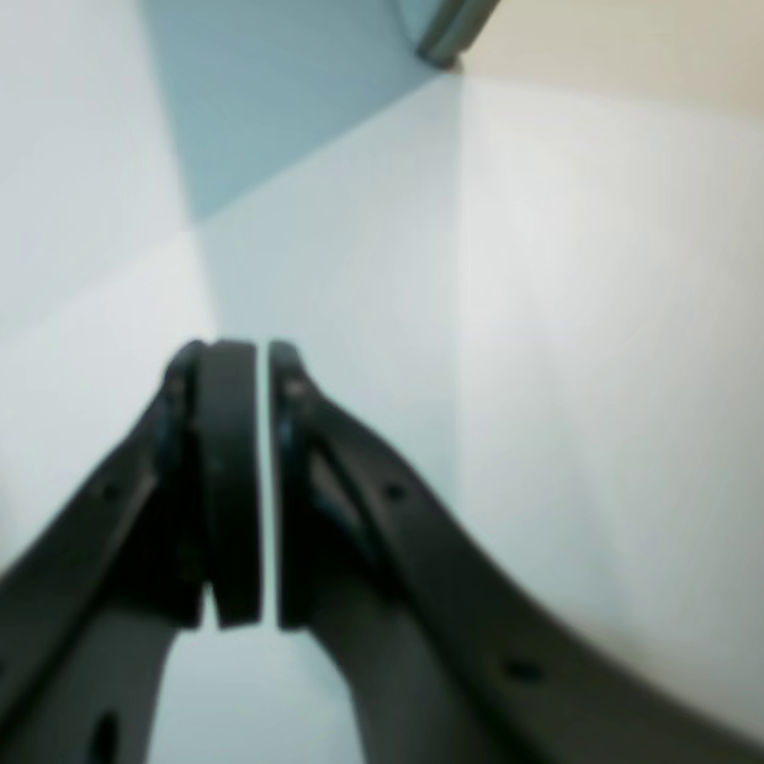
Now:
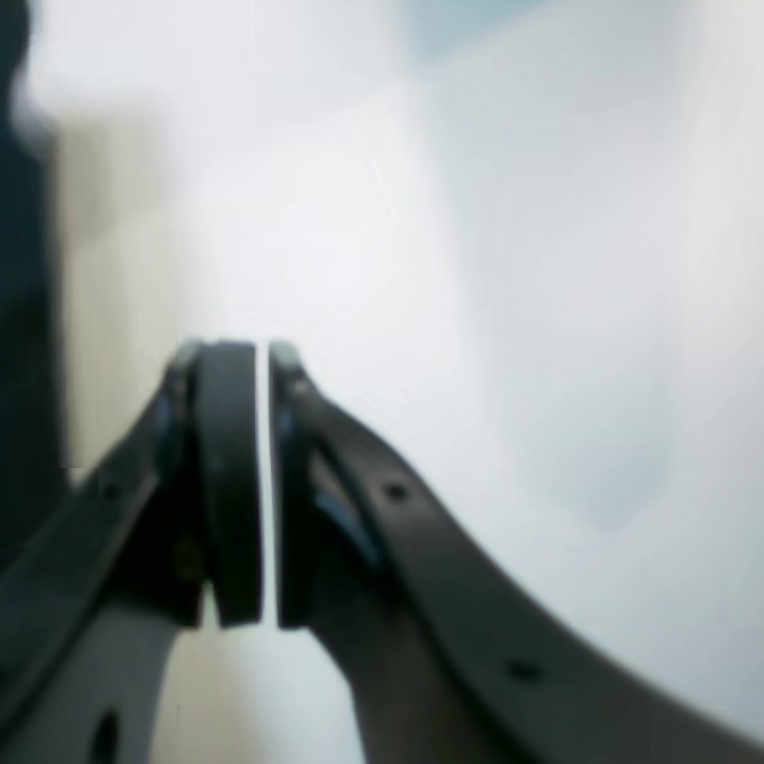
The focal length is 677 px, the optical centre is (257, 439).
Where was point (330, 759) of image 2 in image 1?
out of view
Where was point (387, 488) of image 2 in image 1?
on the gripper
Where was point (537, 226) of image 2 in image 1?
hidden
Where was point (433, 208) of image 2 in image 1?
hidden
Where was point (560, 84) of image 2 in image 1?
[309, 256]
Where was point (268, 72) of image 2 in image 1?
[1, 266]
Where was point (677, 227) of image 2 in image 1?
[428, 396]
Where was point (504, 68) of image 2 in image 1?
[254, 243]
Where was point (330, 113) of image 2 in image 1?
[74, 309]
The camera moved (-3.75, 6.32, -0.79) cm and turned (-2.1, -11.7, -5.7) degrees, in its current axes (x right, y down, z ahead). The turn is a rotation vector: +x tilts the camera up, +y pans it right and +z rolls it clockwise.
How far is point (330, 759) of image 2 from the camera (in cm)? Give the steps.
Same point in image 1: out of view, so can't triangulate
Estimated depth ≈ 19.1 cm
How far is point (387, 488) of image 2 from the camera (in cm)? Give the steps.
Same point in image 1: it moves with the camera, so can't triangulate
Estimated depth ≈ 8.3 cm
